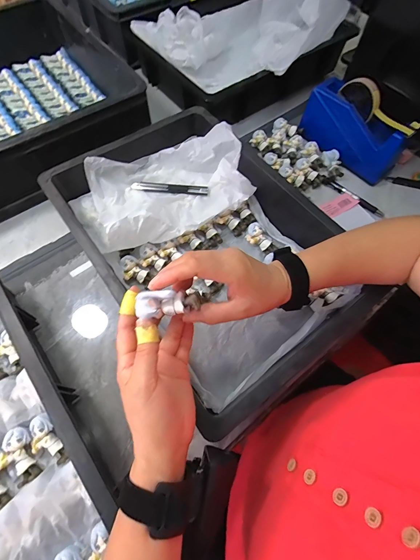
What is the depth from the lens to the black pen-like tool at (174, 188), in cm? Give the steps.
Opposite edges: (131, 186), (208, 191)
Physical span across the view ≈ 14.1 cm
Span in pixels = √((208 - 131)² + (191 - 186)²) = 77 px
Focal length ≈ 280 px
Depth = focal length · physical span / span in pixels = 280 · 14.1 / 77 = 51.3 cm
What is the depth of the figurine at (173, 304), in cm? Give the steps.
Opposite edges: (134, 307), (203, 300)
Physical span across the view ≈ 6.4 cm
Span in pixels = √((203 - 134)² + (307 - 300)²) = 69 px
Depth = focal length · physical span / span in pixels = 280 · 6.4 / 69 = 26.0 cm
